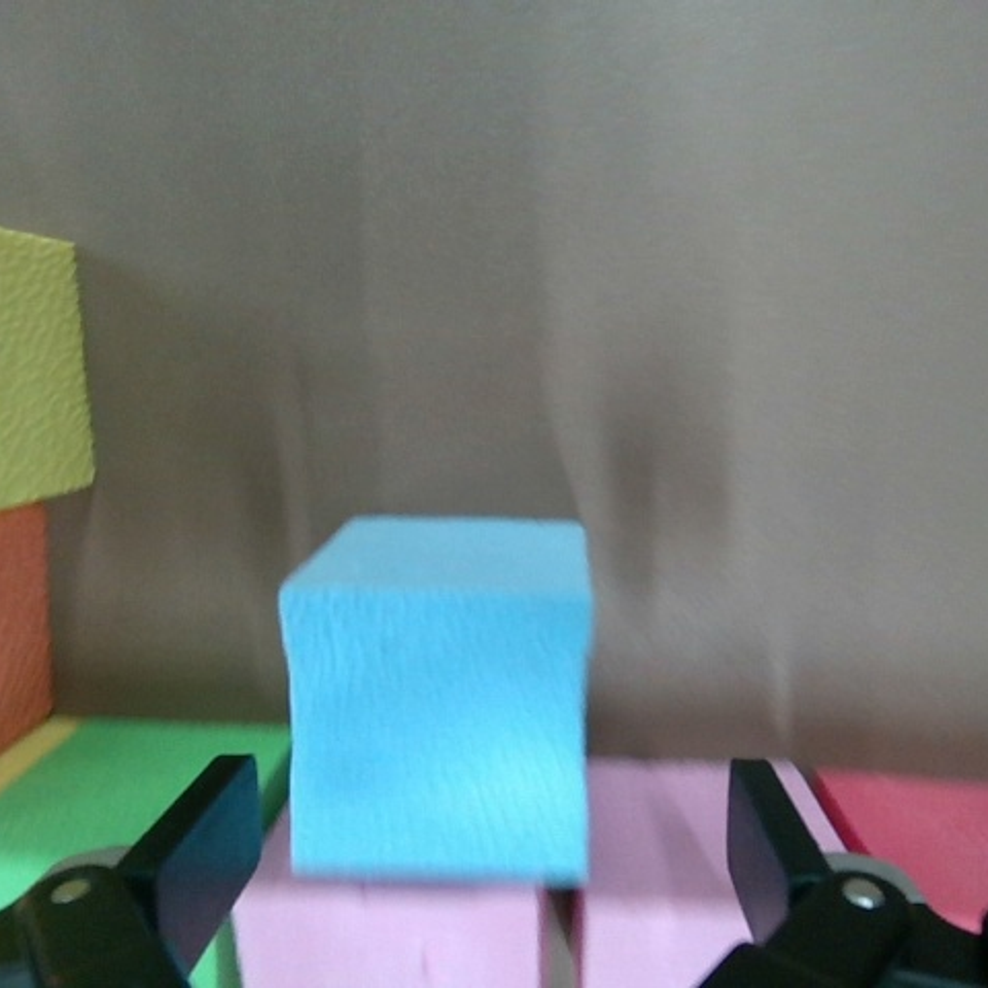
Q: What's the distance from my viewpoint to the light blue block, in centimetres? Digits only.
A: 14.6
Q: Relative to my fingertips, how far to the side is the light blue block, in centimetres?
A: 0.9 to the left
